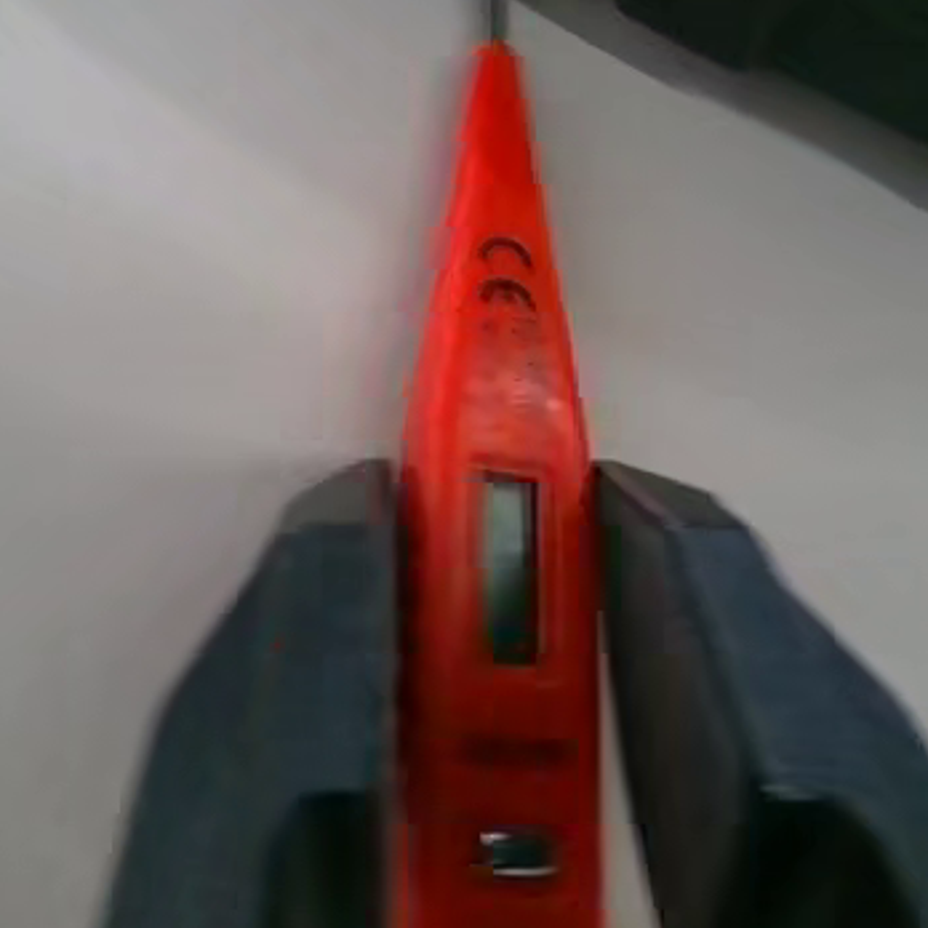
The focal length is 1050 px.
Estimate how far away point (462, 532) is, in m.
0.089
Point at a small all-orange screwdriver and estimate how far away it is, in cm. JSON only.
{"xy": [494, 574], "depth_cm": 8.9}
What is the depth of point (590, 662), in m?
0.089
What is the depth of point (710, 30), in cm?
10.6
